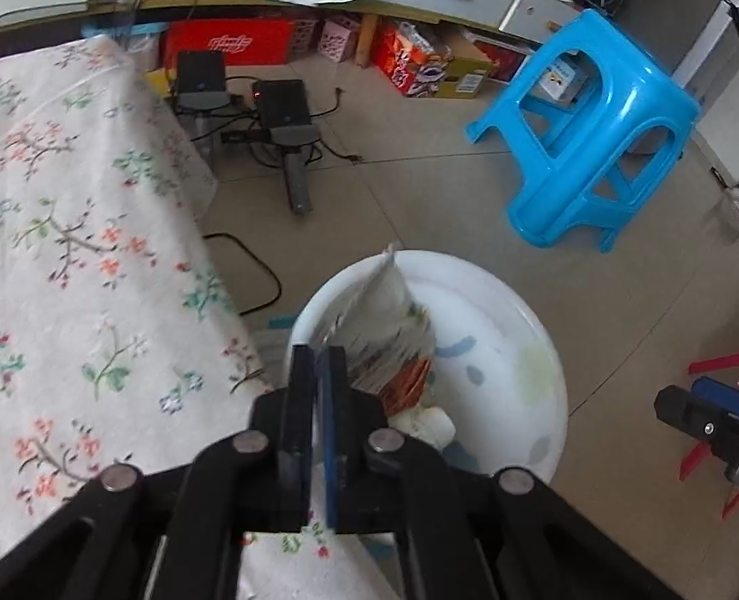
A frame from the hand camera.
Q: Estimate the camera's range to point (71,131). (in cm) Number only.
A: 20.5
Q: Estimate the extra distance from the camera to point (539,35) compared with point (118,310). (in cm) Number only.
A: 87.6
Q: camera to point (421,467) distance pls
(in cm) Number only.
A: 7.6
